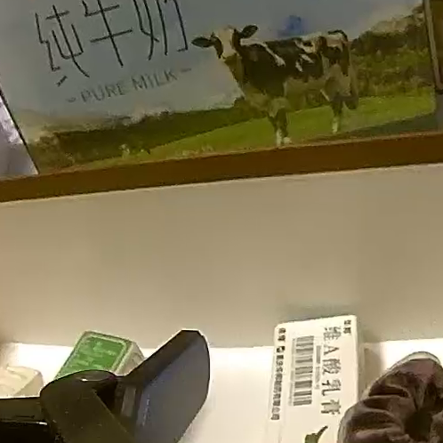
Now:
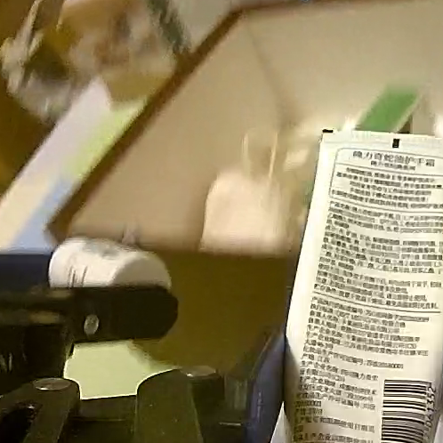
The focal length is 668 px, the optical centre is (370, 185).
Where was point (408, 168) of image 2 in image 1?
out of view
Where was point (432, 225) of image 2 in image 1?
out of view
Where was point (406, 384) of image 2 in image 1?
out of view
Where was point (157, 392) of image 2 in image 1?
on the gripper
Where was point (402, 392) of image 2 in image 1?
out of view
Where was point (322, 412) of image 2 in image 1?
out of view
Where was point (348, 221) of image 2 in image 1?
out of view
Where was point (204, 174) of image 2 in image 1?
out of view
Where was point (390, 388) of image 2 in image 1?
out of view
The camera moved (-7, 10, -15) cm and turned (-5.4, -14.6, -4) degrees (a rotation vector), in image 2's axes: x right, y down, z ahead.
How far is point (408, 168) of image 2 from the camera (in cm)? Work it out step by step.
Same point in image 1: out of view, so can't triangulate
Depth by eye ≈ 17.7 cm
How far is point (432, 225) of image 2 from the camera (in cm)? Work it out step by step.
Same point in image 1: out of view, so can't triangulate
Depth by eye ≈ 16.6 cm
